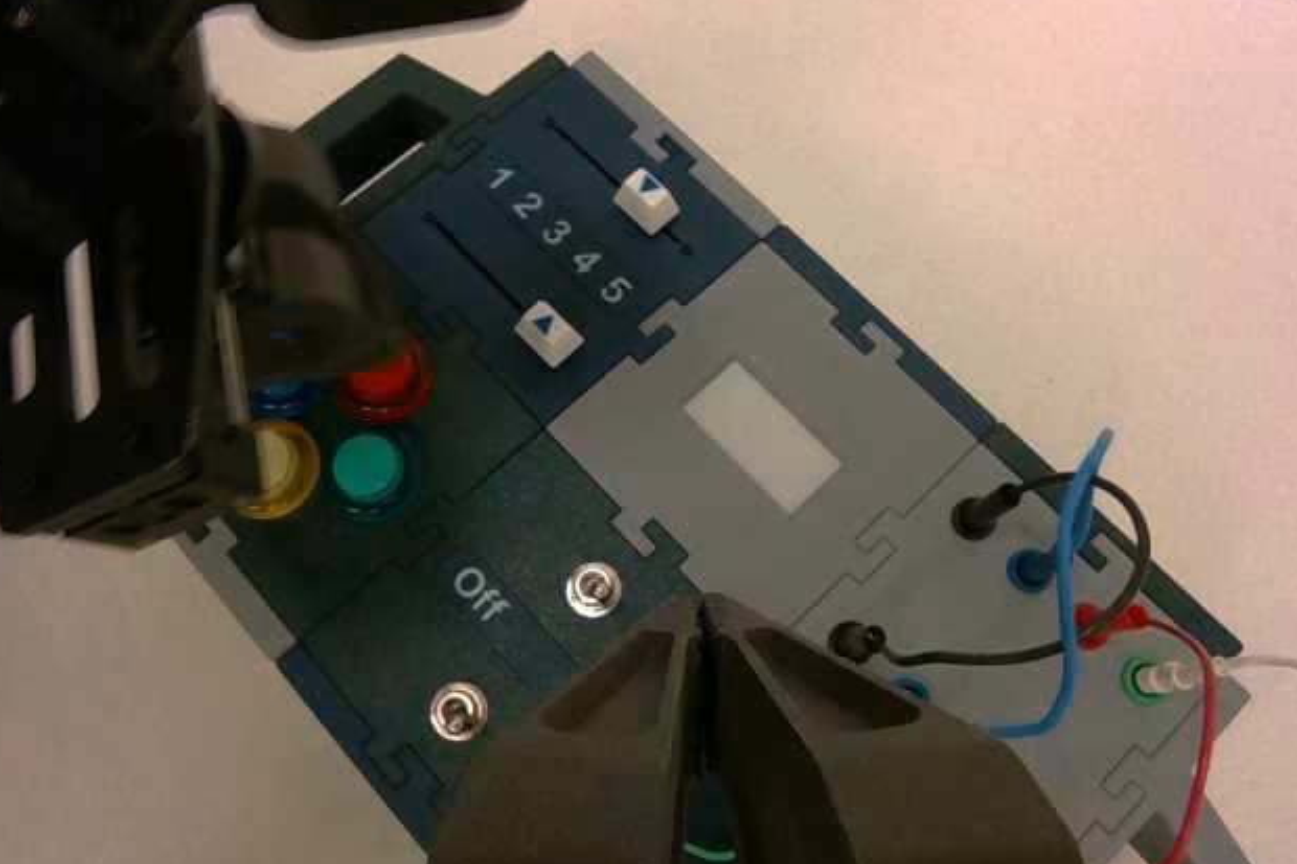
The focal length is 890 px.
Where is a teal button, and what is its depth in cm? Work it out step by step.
Location: (369, 457)
Edge pixels: (333, 468), (404, 468)
Apparent size = 404 − 333 = 71 px
True size ≈ 2.2 cm
Depth = focal length × true size ÷ apparent size = 890 × 2.2 ÷ 71 = 27.6 cm
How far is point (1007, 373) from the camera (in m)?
0.378
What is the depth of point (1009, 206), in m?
0.400
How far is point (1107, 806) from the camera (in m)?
0.252
